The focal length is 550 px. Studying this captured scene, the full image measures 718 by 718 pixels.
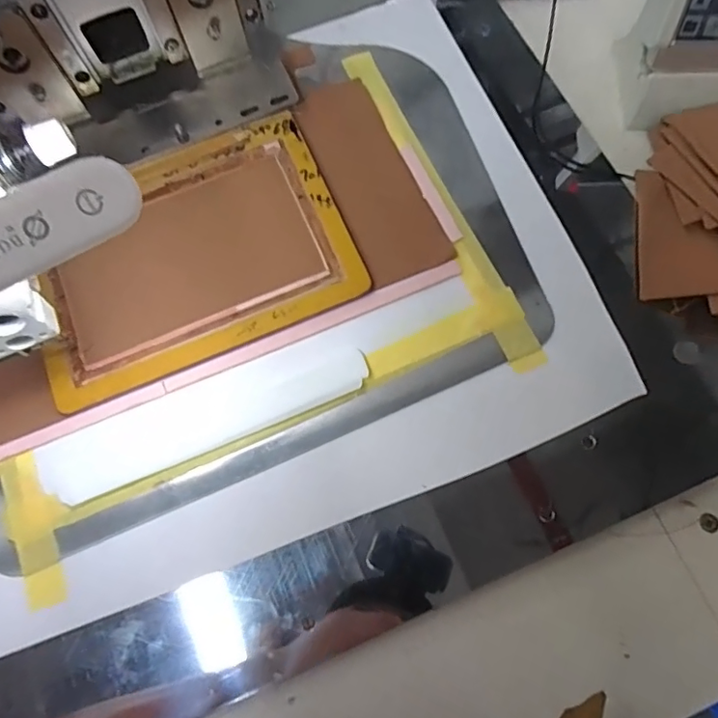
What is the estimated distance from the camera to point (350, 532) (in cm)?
33.9

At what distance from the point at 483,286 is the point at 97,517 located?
0.299 meters

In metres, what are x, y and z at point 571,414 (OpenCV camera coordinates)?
(0.139, 0.037, 0.354)

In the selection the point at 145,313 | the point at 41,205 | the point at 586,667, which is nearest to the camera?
the point at 41,205

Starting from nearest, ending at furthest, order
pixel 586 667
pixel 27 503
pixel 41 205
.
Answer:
pixel 41 205, pixel 586 667, pixel 27 503

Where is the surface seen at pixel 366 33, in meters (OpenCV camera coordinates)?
(0.006, -0.272, 0.470)

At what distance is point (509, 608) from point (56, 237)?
309 millimetres

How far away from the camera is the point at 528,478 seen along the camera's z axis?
0.345 metres

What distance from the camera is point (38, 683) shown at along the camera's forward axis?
1.045 ft

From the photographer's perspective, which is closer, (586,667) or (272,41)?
(586,667)

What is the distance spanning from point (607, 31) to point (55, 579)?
0.607m

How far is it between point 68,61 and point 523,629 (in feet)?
1.603

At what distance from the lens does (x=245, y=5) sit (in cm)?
41.3

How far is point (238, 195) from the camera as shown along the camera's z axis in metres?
0.432

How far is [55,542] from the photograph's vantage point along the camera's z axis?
0.343 metres

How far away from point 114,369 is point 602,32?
0.492 metres

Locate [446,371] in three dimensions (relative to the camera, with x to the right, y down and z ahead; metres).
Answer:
(0.059, 0.009, 0.371)

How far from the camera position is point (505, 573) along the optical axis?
1.092ft

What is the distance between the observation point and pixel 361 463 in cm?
35.8

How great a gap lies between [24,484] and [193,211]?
0.738 feet

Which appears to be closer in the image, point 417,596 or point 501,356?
point 417,596

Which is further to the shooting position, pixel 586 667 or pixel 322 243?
pixel 322 243

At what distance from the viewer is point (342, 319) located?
0.384 metres
